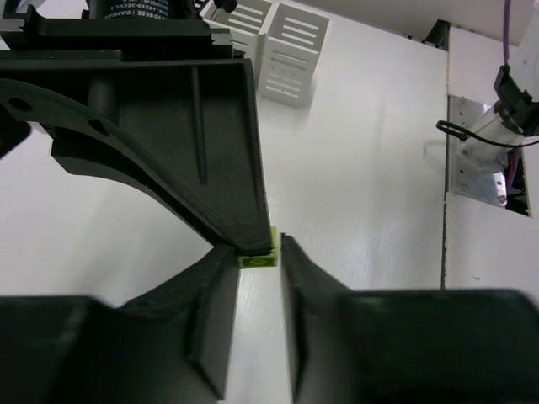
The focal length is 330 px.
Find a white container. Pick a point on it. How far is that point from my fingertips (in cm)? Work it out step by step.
Where the fingertips would meet: at (257, 243), depth: about 14.9 cm
White container: at (296, 34), depth: about 49.0 cm
Ahead = object depth - fingertip depth = 49.0 - 14.9 = 34.1 cm
Right of the fingertips: about 4.3 cm
Down from the fingertips: about -27.0 cm
Distance = sqrt(ahead^2 + right^2 + down^2) = sqrt(34.1^2 + 4.3^2 + (-27.0)^2) = 43.7 cm
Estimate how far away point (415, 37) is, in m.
0.701
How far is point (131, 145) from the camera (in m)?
0.128
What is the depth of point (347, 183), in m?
0.466
